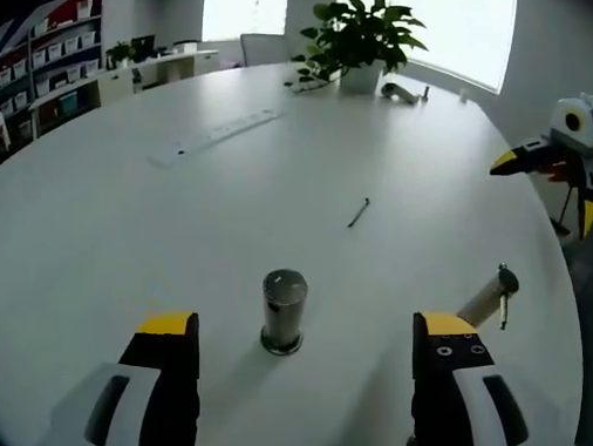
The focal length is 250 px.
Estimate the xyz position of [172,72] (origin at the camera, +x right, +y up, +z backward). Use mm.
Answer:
(-1687, 1993, -2581)

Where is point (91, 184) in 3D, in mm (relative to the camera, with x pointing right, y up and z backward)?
(-279, 46, -249)

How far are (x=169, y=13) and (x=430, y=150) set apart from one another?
5.251m

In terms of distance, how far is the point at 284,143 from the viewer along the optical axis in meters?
0.359

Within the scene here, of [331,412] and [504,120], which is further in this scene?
[504,120]

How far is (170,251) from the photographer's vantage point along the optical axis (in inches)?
7.53

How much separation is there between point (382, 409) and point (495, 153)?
26.41 inches

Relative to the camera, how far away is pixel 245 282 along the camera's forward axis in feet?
0.588

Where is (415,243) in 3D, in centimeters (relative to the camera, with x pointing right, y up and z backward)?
(11.5, -2.1, -22.2)

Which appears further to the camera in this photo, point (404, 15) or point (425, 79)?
point (425, 79)

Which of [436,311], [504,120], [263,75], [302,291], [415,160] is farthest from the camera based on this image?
[504,120]

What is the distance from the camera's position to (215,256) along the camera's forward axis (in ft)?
0.636

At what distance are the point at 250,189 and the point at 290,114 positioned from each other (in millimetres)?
279

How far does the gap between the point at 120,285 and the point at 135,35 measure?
5388 millimetres

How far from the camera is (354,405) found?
4.56 inches

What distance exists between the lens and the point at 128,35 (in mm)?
2807

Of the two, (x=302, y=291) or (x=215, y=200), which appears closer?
(x=302, y=291)

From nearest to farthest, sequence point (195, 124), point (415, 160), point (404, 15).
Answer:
1. point (415, 160)
2. point (195, 124)
3. point (404, 15)

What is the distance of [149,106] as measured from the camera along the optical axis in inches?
19.98

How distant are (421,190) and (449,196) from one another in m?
0.046

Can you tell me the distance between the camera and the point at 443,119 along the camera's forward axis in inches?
25.19

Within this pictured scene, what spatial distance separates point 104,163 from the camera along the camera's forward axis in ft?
0.954

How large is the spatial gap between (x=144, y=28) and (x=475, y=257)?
563.3 cm
